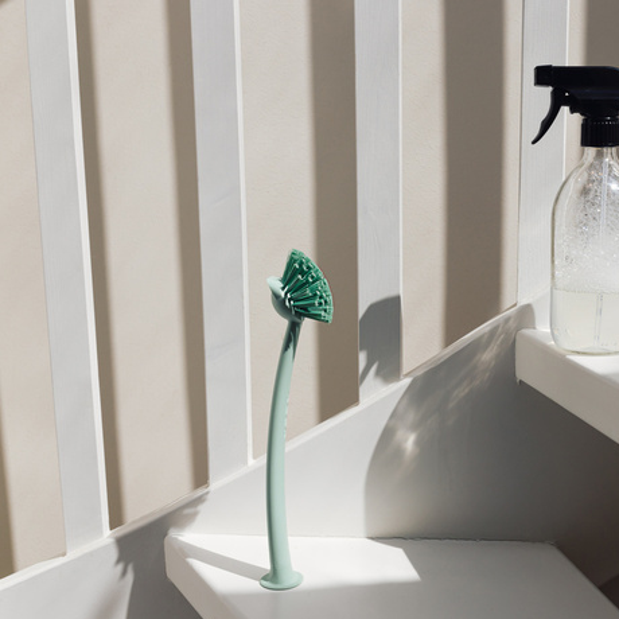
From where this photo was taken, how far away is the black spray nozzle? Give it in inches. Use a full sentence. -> The black spray nozzle is at a depth of 43.4 in.
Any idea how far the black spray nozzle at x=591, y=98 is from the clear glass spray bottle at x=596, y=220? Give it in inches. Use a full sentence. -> From the black spray nozzle at x=591, y=98 to the clear glass spray bottle at x=596, y=220 it is 4.0 in.
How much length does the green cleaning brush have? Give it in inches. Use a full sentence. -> The true length of the green cleaning brush, not its pixel size, is 10.3 in.
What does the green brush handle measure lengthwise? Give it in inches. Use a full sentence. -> Physically, the green brush handle is about 8.4 in in length.
